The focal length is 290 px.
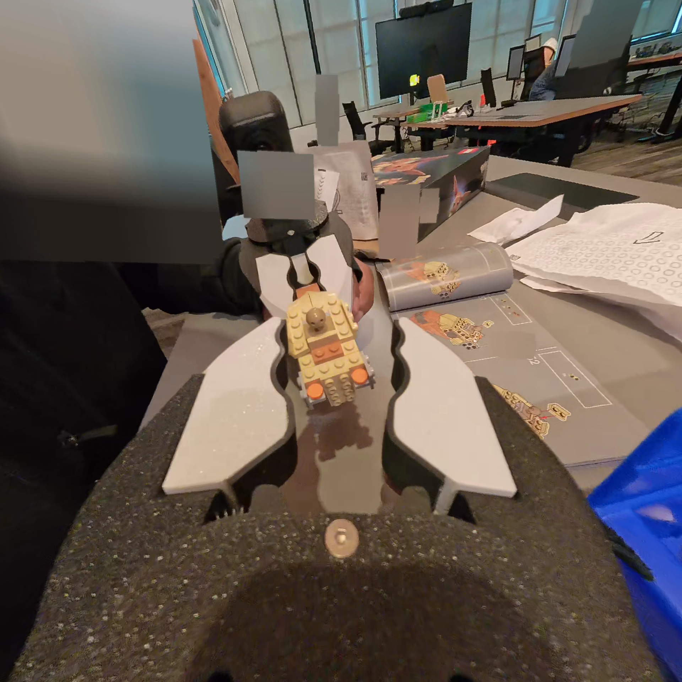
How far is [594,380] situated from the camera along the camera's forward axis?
207mm

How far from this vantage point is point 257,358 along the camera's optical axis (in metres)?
0.10

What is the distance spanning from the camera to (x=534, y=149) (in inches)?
84.87

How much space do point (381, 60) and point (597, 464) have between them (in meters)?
6.07

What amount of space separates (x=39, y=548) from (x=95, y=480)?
1.92 inches

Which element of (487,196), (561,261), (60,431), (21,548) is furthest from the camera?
(487,196)

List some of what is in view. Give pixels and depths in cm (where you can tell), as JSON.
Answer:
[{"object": "model", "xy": [325, 354], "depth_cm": 14.6}, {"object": "booklet", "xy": [516, 354]}, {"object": "blue bin", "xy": [649, 516]}, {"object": "dark lego box", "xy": [443, 177], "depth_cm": 44.2}]

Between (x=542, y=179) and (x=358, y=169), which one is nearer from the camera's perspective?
(x=358, y=169)

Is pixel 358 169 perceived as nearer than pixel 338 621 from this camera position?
No

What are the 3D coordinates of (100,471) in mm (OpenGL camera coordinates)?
(-185, -100, -220)

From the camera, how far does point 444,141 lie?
4.13 meters

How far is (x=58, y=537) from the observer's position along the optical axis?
0.591 ft

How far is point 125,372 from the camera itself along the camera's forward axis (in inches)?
10.66

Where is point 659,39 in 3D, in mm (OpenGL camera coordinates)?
(4678, 4422, -4203)

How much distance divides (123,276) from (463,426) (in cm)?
41.7

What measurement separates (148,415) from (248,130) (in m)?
0.25

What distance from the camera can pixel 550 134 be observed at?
7.019 feet

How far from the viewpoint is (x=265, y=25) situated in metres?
4.65
